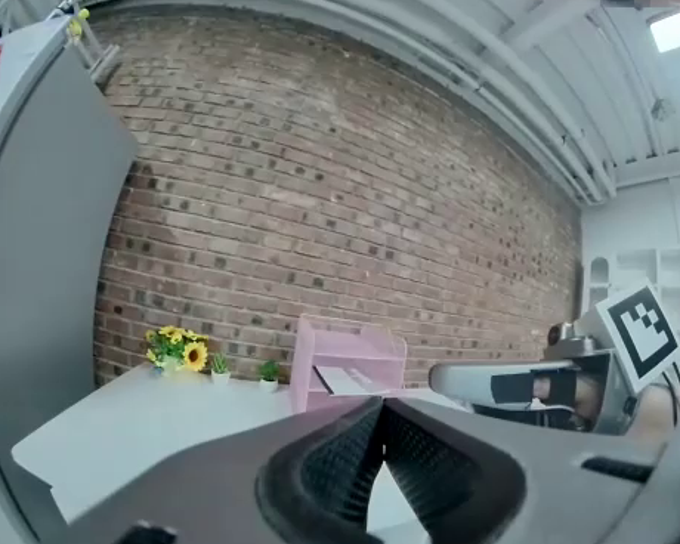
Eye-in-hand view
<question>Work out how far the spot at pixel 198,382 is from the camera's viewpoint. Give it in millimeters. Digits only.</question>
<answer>627</answer>
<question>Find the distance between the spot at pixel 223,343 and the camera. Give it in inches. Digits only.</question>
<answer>29.0</answer>
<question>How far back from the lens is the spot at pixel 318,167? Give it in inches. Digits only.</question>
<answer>34.0</answer>
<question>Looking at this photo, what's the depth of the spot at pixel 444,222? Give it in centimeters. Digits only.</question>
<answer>101.1</answer>
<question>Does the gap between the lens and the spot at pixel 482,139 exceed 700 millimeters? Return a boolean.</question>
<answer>true</answer>
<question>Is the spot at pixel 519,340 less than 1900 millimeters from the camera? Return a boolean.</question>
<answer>true</answer>
